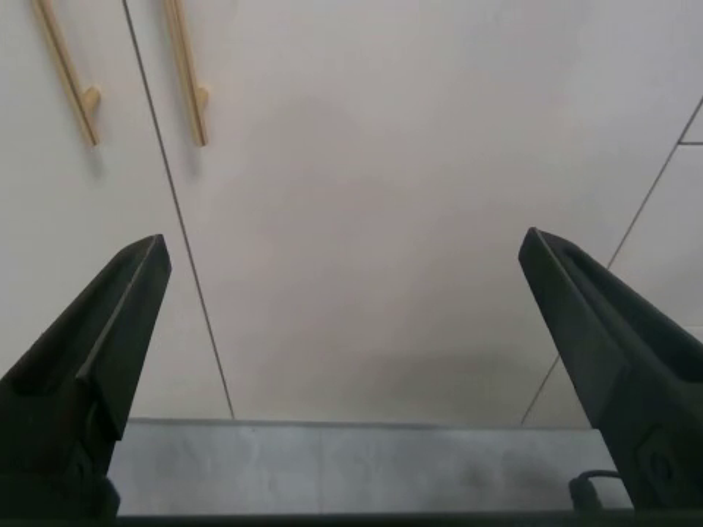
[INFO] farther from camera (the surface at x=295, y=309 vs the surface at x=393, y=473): surface at x=393, y=473
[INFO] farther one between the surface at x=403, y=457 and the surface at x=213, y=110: surface at x=403, y=457
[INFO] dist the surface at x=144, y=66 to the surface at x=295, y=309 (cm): 27
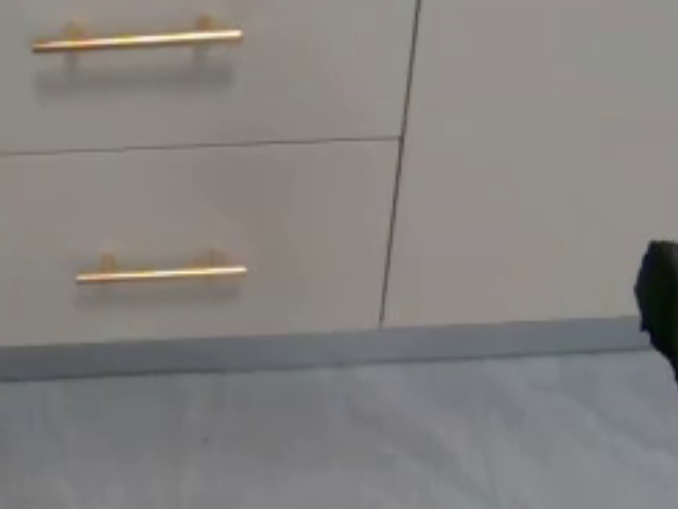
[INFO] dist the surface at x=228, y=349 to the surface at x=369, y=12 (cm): 41
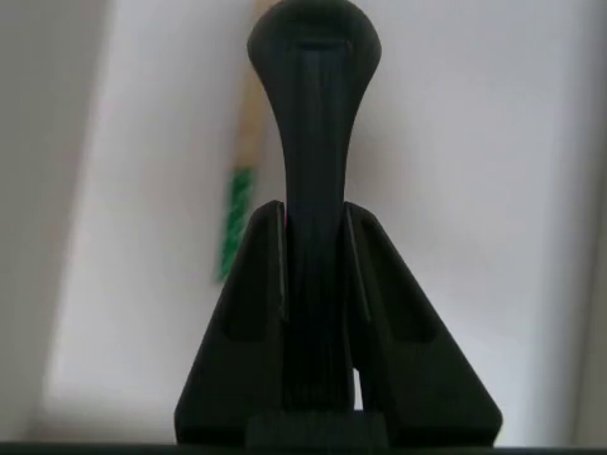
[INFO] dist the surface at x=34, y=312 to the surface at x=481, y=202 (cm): 29
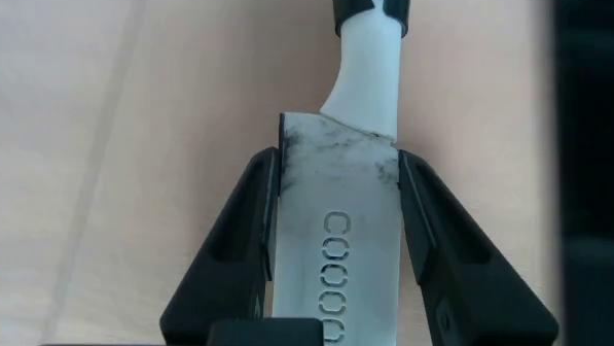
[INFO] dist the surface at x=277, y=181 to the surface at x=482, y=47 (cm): 15
